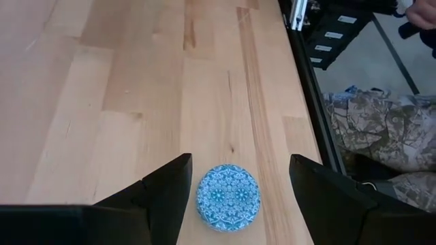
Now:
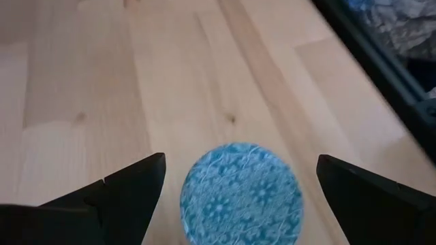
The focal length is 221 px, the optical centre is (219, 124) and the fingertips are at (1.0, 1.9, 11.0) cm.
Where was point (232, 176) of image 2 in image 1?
[228, 182]
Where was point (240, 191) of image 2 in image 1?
[230, 190]
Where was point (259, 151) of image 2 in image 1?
[246, 173]
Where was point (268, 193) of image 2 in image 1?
[244, 196]
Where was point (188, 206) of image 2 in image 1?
[203, 189]
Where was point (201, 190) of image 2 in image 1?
[211, 183]
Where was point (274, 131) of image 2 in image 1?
[254, 164]
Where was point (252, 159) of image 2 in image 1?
[241, 176]
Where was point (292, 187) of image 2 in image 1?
[256, 197]
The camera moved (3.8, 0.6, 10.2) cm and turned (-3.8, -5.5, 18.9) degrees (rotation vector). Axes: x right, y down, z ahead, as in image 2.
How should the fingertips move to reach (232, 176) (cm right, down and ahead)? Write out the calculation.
In image 1: (228, 182)
Lens distortion: small
Without the rotation = (228, 182) rotated by (3.8, 5.5, -18.9) degrees = (265, 158)
Parallax in x = 265 - 232 = 33 px
Pixels from centre = 265 - 219 = 46 px
Depth = (focal length × move right - pixels from centre × move ahead) / parallax = (221 × 3.8 - 46 × 10.2) / 33 = (839.8 - 469.2) / 33 = 370.6 / 33 = 11.2 cm
Right of the camera = (x - centre x) × depth / focal length = (232 - 219) × 11.2 / 221 = 0.7 cm
Down from the camera = (y - centre y) × depth / focal length = (176 - 124) × 11.2 / 221 = 2.6 cm
From the fingertips = (right, down, depth) - fingertips = (0.7, 2.6, 11.2) - (1.0, 1.9, 11.0) = (-0.3, 0.7, 0.2) cm
Would the fingertips close on that exact spot? yes
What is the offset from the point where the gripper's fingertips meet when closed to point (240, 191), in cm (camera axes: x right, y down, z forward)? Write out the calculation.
In image 1: (230, 190)
Lens distortion: small
Without the rotation = (230, 190) rotated by (3.8, 5.5, -18.9) degrees = (269, 165)
Parallax in x = 269 - 240 = 29 px
Pixels from centre = 269 - 219 = 50 px
Depth = (focal length × move right - pixels from centre × move ahead) / parallax = (221 × 3.8 - 50 × 10.2) / 29 = (839.8 - 510) / 29 = 329.8 / 29 = 11.4 cm
Right of the camera = (x - centre x) × depth / focal length = (240 - 219) × 11.4 / 221 = 1.1 cm
Down from the camera = (y - centre y) × depth / focal length = (191 - 124) × 11.4 / 221 = 3.5 cm
From the fingertips = (right, down, depth) - fingertips = (1.1, 3.5, 11.4) - (1.0, 1.9, 11.0) = (0.1, 1.6, 0.4) cm
Would the fingertips close on that exact spot? maybe
